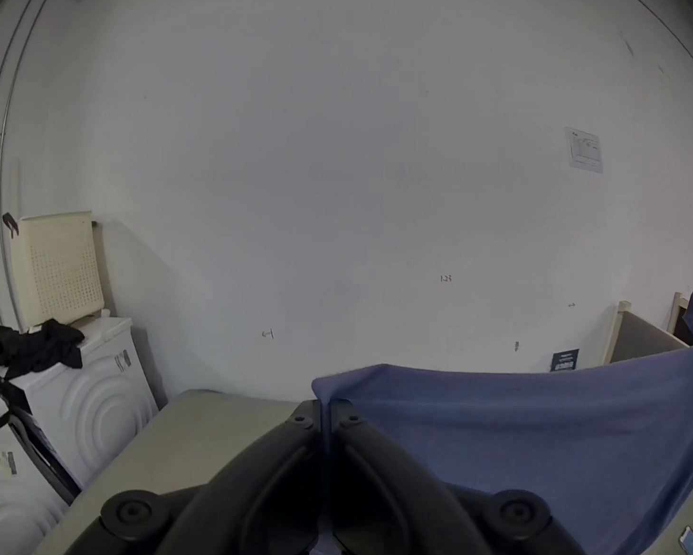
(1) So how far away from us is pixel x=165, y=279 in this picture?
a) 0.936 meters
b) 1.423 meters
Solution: a) 0.936 meters
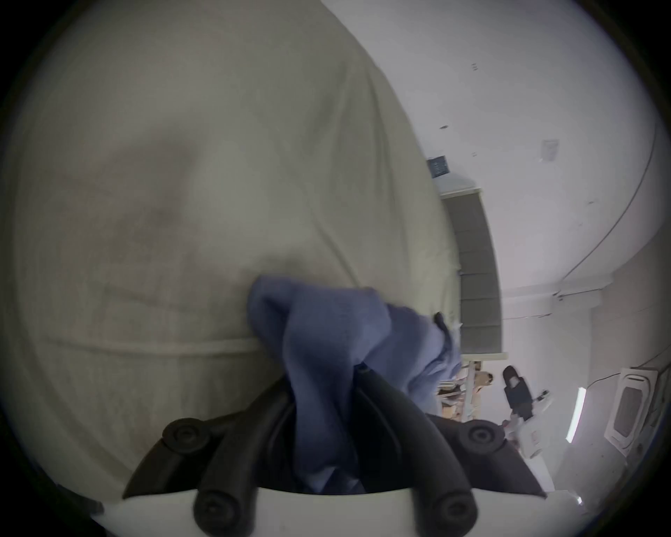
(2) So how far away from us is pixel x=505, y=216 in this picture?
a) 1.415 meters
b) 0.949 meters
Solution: a) 1.415 meters
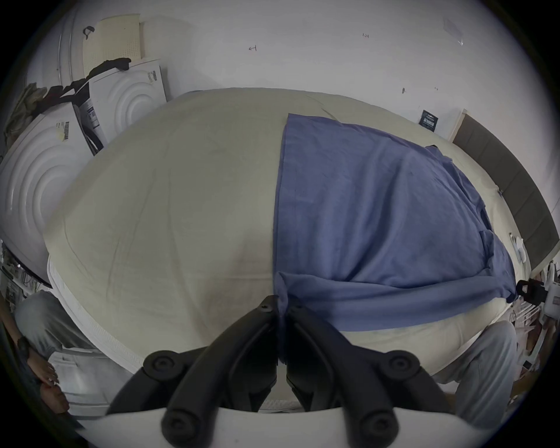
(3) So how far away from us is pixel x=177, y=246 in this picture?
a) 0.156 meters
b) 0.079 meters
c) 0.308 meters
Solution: a) 0.156 meters
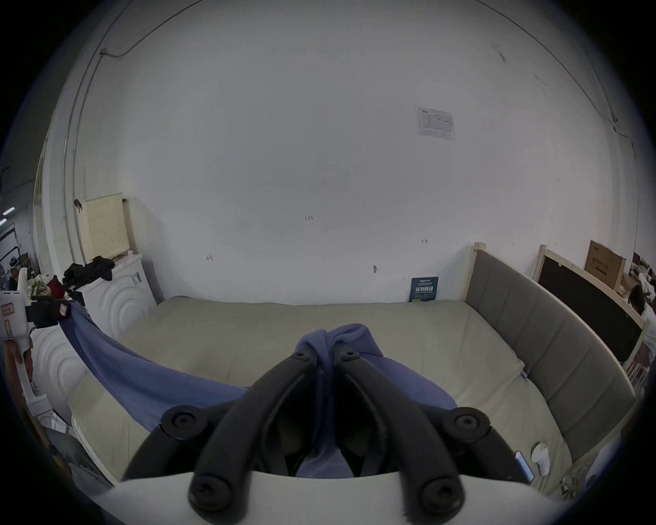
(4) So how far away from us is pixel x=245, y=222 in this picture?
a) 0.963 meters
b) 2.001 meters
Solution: a) 0.963 meters
